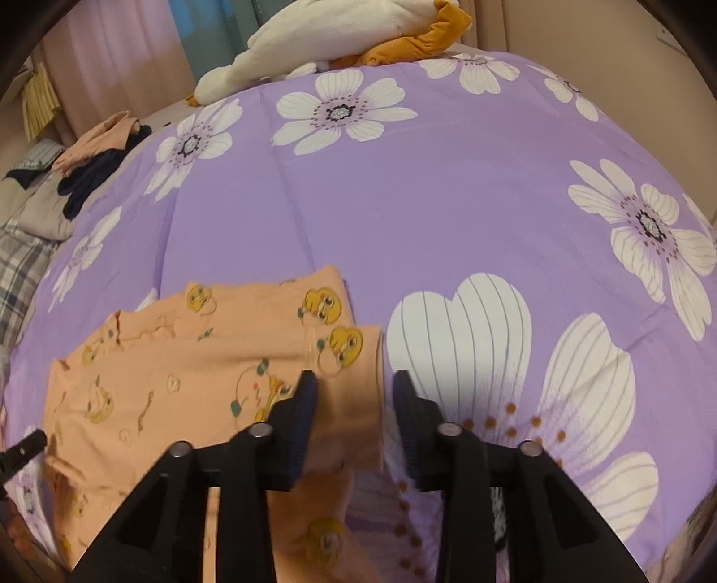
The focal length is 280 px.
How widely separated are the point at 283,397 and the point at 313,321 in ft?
0.142

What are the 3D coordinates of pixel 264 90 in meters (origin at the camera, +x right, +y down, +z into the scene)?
(-0.178, -0.414, 0.385)

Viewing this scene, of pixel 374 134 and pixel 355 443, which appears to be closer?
pixel 355 443

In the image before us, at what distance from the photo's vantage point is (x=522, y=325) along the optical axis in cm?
14.2

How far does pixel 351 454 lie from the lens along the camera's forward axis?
0.113m

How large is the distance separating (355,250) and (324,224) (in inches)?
1.73

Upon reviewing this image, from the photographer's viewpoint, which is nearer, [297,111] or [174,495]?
[174,495]

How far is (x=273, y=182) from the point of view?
0.276 m

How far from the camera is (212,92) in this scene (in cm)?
53.3

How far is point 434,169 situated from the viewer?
24.3 centimetres

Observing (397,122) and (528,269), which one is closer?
(528,269)

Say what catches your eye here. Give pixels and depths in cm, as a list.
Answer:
- bedspread (448, 179): 23.1 cm
- garment (188, 367): 15.9 cm

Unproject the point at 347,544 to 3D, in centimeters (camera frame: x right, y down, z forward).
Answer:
(-0.4, 10.0, 8.6)

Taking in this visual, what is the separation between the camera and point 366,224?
21.0 centimetres

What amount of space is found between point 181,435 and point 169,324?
0.091 metres

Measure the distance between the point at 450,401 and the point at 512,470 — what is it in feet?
0.217

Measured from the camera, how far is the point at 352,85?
0.378 metres

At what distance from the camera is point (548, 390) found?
0.386 feet
